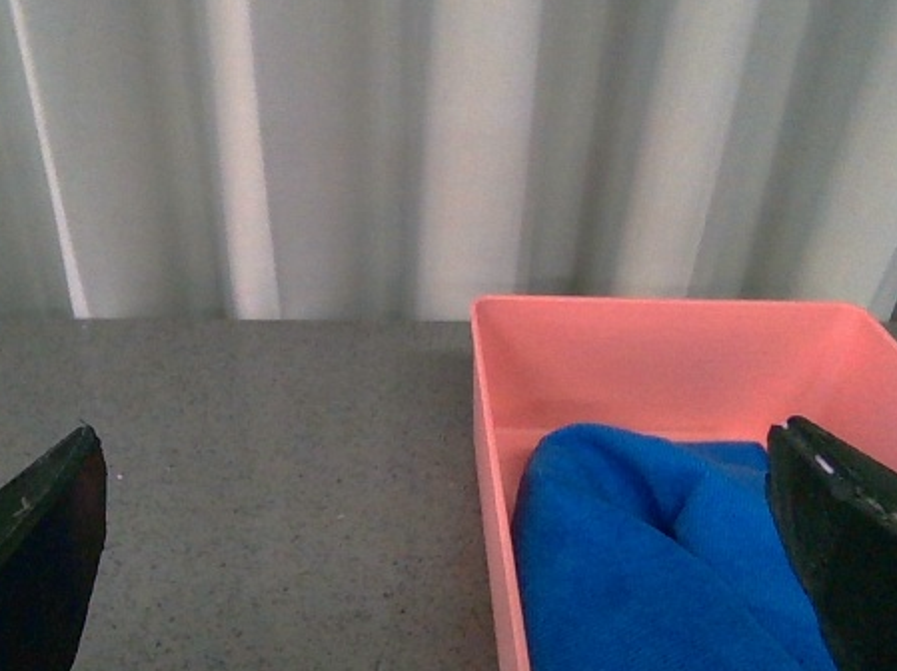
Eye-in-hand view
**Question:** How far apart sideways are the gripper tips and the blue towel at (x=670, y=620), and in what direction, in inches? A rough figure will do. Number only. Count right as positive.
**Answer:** 5

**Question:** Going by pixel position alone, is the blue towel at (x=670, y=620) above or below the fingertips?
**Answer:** below

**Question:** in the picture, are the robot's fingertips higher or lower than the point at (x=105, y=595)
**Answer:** higher

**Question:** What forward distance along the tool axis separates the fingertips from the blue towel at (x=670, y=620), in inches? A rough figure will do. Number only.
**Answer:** 6

